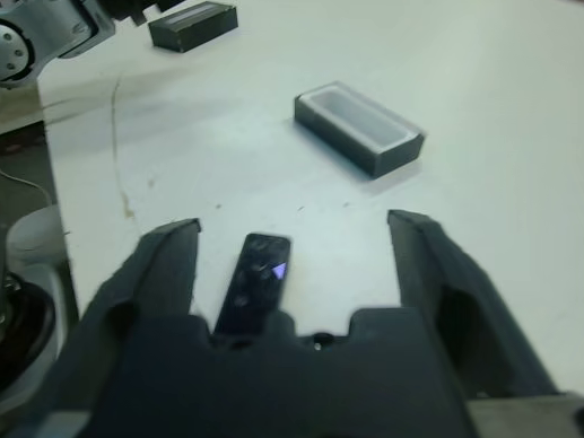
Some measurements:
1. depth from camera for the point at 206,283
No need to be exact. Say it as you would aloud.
Nineteen centimetres
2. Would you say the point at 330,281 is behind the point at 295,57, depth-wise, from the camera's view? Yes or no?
No
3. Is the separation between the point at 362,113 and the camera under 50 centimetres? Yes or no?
Yes
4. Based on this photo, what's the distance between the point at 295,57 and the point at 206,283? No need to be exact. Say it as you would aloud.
Thirty-three centimetres
